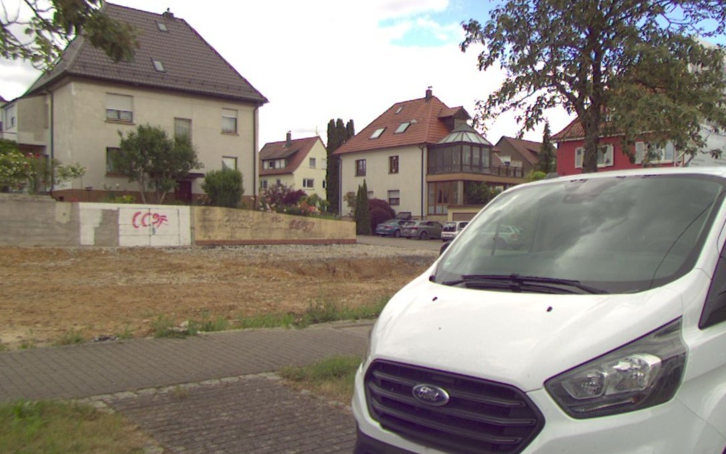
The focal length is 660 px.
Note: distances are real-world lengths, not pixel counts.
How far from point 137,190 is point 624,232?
34.5m

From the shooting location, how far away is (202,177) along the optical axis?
38739 mm

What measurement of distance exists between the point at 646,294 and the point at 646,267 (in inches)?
11.8

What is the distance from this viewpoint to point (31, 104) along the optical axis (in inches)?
1475

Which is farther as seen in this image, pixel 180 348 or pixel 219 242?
pixel 219 242

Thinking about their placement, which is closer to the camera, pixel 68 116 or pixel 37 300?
pixel 37 300

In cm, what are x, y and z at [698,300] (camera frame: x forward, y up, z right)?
(291, -31, 148)

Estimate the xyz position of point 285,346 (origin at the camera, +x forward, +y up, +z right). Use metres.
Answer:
(7.57, -1.32, -0.89)

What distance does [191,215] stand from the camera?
34.6 m

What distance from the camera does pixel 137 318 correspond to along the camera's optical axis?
10.4 metres

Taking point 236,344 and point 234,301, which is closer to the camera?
point 236,344

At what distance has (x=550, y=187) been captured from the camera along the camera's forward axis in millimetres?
4369

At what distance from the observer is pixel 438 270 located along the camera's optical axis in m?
4.13

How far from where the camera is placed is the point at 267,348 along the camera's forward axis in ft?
24.4

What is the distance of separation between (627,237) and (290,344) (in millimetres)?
4232

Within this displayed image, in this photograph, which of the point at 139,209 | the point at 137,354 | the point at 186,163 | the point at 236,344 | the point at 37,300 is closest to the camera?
the point at 137,354

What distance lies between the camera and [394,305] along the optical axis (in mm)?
3694

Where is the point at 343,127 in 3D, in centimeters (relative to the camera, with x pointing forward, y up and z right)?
(6652, 957, -185)

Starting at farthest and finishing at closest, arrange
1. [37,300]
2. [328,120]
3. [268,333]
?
[328,120] > [37,300] > [268,333]

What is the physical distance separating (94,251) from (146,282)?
16.5 m

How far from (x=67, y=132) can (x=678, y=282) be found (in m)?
36.1

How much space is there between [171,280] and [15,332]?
7267 mm

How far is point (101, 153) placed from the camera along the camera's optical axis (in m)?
35.1
